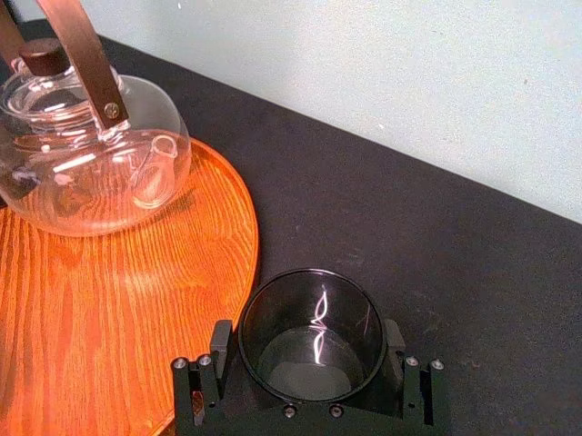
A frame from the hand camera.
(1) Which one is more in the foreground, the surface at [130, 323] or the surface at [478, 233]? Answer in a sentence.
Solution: The closer one is the surface at [130, 323].
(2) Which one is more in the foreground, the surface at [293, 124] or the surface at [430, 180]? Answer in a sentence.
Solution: The closer one is the surface at [430, 180].
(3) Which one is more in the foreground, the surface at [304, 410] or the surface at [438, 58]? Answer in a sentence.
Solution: The closer one is the surface at [304, 410].
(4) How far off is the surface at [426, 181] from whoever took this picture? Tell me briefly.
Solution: Estimated at 31 cm.
